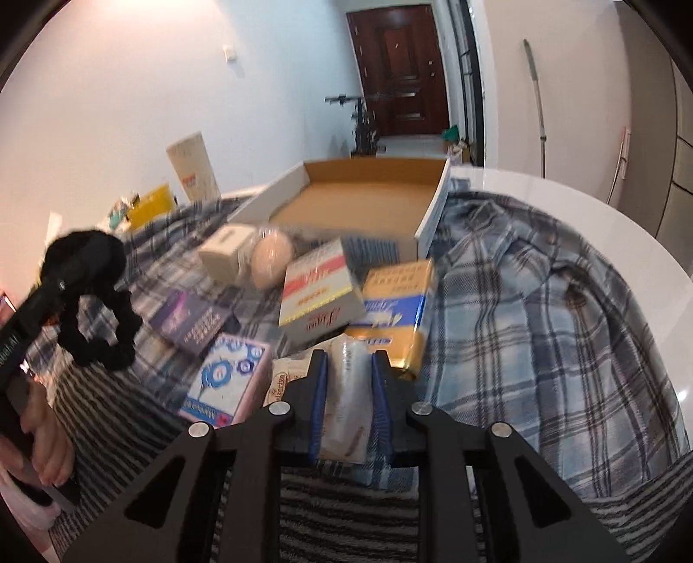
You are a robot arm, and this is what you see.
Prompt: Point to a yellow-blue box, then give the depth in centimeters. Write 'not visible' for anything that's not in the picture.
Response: x=396, y=312, 16 cm

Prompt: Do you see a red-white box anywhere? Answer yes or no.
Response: Yes.

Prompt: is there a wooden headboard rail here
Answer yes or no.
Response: No.

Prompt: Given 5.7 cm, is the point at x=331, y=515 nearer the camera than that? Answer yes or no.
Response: No.

